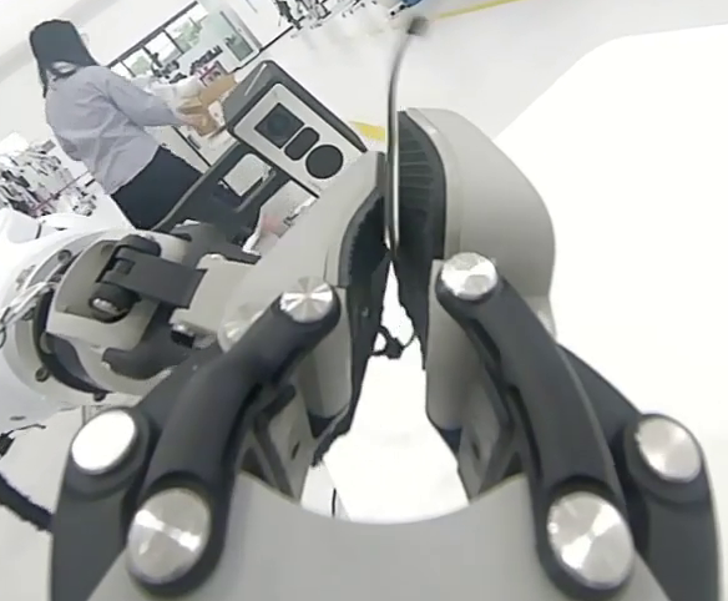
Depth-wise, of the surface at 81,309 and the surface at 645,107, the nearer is the surface at 81,309.
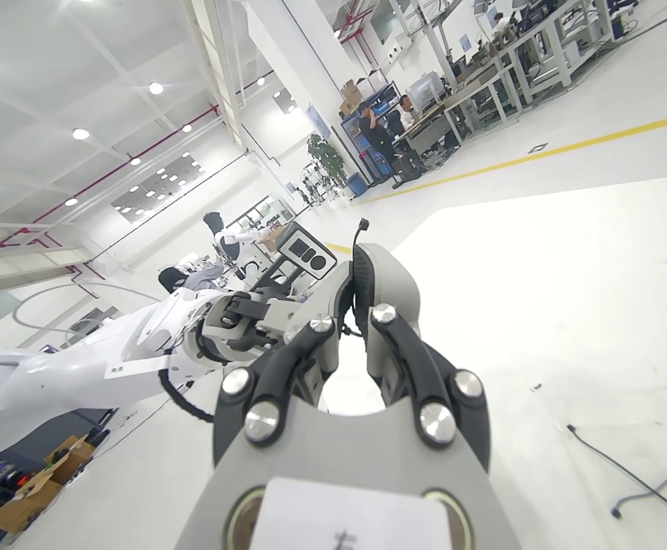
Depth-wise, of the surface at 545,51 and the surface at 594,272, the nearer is the surface at 594,272.
